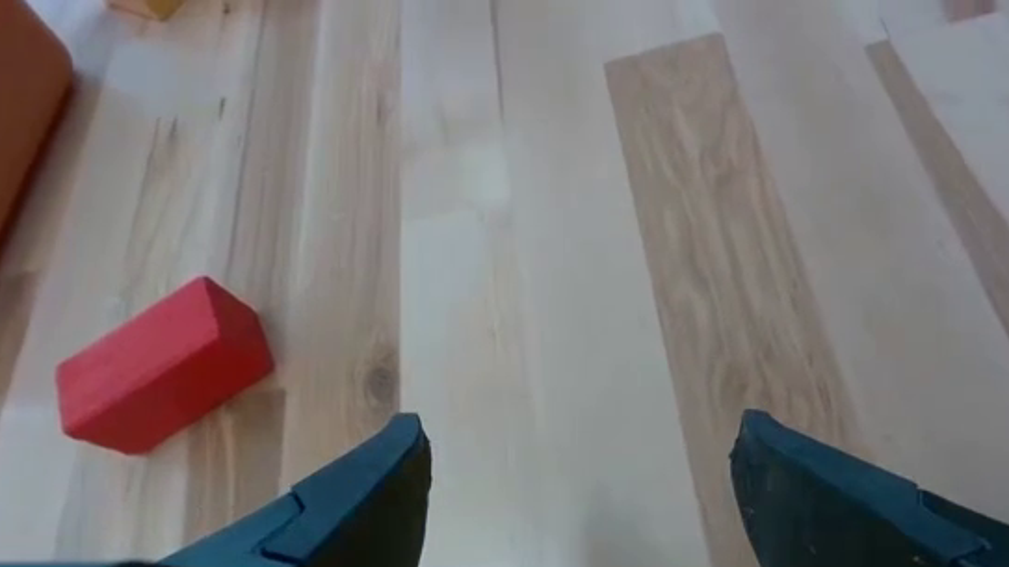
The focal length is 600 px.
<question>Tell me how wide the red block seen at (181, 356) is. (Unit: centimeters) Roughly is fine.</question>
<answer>4 centimeters wide.</answer>
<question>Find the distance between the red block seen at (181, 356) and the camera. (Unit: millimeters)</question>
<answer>The camera is 195 millimeters from the red block seen at (181, 356).</answer>
